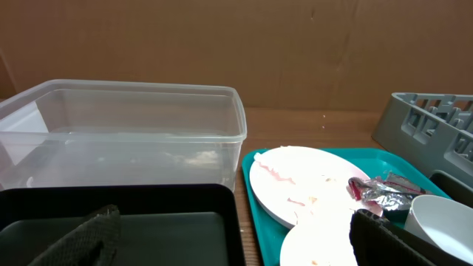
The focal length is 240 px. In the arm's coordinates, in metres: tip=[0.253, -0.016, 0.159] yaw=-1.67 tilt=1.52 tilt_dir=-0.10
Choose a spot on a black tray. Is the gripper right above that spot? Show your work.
Black tray: pixel (181, 228)
Where the gripper would land: below the picture
Gap right in the picture ≈ -0.050 m
Gap up in the picture ≈ 0.127 m
Picture right, in the arm's axes = (cos(yaw), sin(yaw)) = (cos(-1.67), sin(-1.67)) = (-0.099, -0.995)
Picture up, in the arm's axes = (-sin(yaw), cos(yaw)) = (0.995, -0.099)
Move = gap right × picture right + gap up × picture up = -0.050 × (-0.099, -0.995) + 0.127 × (0.995, -0.099) = (0.131, 0.037) m
Target = tip + move = (0.253, -0.016) + (0.131, 0.037) = (0.384, 0.021) m
Length of the move = √(0.131² + 0.037²) = 0.136 m
Lined up (within 0.02 m)? 0.136 ≥ 0.02, so no
